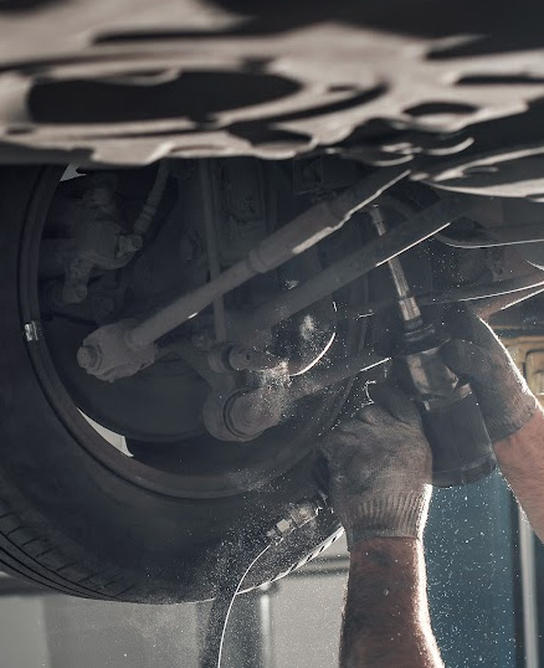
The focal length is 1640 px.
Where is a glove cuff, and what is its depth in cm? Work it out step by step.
Location: (389, 518)
Edge pixels: (345, 530), (427, 505)
Apparent size = √((427 − 345)² + (530 − 505)²) = 86 px
Real size ≈ 9.3 cm
Depth = focal length × real size ÷ apparent size = 1640 × 9.3 ÷ 86 = 177.3 cm
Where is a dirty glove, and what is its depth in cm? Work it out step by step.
Location: (380, 469)
Edge pixels: (376, 537), (383, 386)
Apparent size = √((383 − 376)² + (537 − 386)²) = 151 px
Real size ≈ 16.4 cm
Depth = focal length × real size ÷ apparent size = 1640 × 16.4 ÷ 151 = 178.1 cm
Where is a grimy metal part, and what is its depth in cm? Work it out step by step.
Location: (240, 273)
Edge pixels: (88, 370), (404, 169)
Apparent size = √((404 − 88)² + (370 − 169)²) = 375 px
Real size ≈ 34.6 cm
Depth = focal length × real size ÷ apparent size = 1640 × 34.6 ÷ 375 = 151.3 cm
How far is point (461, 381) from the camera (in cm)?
182.0
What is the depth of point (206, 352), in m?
1.72
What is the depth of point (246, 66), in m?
1.11
